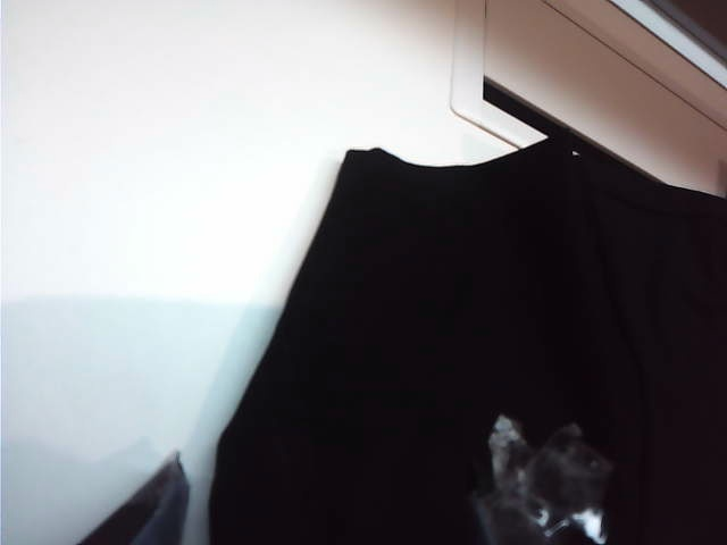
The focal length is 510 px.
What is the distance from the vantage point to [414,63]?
18.4 cm

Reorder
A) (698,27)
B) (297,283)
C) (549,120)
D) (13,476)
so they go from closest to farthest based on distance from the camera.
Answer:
(13,476), (297,283), (549,120), (698,27)

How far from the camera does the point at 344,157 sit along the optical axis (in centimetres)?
15.4

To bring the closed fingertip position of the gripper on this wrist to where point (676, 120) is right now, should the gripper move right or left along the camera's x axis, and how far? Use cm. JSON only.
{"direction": "right", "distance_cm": 17.1}

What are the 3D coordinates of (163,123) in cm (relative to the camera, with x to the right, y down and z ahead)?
(-5.2, -3.7, 12.8)

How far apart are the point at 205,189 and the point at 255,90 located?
3.7 cm

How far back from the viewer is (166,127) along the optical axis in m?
0.128

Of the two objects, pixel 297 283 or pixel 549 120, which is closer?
pixel 297 283

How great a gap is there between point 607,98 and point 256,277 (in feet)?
0.668

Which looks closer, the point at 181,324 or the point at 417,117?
the point at 181,324

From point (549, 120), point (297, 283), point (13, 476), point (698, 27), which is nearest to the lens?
point (13, 476)

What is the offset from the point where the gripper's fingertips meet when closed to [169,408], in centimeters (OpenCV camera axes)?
(-3.3, -1.0, 1.2)

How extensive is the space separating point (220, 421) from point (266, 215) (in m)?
0.052

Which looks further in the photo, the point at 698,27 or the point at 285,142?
the point at 698,27

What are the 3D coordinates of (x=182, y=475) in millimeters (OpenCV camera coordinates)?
(-36, 38, 98)

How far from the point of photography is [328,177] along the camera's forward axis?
148 millimetres

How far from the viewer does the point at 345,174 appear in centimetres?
15.2

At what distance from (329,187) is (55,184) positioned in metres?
0.067

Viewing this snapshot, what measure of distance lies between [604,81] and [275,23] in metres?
0.171

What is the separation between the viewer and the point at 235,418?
114mm

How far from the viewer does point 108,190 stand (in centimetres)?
11.6

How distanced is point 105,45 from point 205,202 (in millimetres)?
46

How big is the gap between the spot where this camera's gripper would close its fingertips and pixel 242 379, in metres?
0.033

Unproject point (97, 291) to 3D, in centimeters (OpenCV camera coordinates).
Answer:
(-5.7, 0.4, 10.8)

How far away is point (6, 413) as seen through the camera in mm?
93

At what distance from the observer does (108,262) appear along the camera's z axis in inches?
4.35
